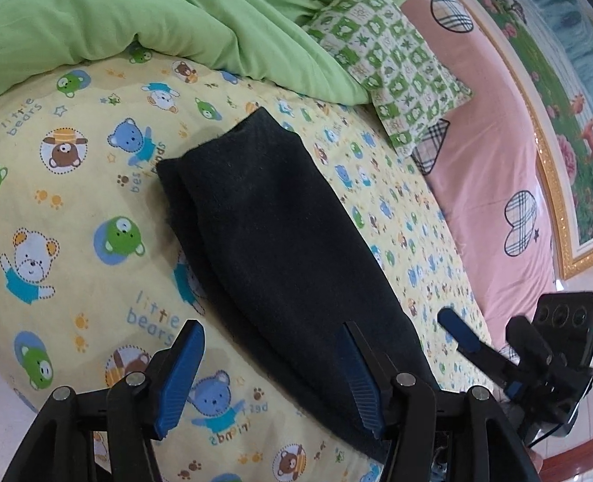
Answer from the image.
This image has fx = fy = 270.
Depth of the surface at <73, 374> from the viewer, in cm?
8.3 centimeters
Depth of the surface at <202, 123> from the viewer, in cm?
19.9 centimeters
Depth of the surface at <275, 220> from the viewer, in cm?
17.5 centimeters
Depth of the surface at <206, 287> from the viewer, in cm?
14.8 centimeters
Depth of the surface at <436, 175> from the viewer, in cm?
61.7 centimeters
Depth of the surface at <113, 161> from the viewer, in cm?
12.9 centimeters
